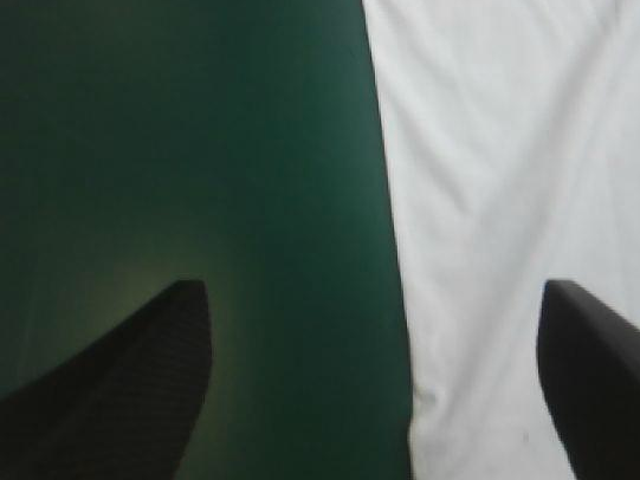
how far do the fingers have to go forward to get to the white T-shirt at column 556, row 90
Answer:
20.0 centimetres.
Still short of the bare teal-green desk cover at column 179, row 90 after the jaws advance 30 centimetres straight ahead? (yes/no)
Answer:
No.
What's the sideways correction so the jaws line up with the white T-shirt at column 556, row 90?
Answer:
Right by 9.6 centimetres.
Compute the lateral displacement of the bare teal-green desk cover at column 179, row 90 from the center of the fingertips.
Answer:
Left by 10.5 centimetres.
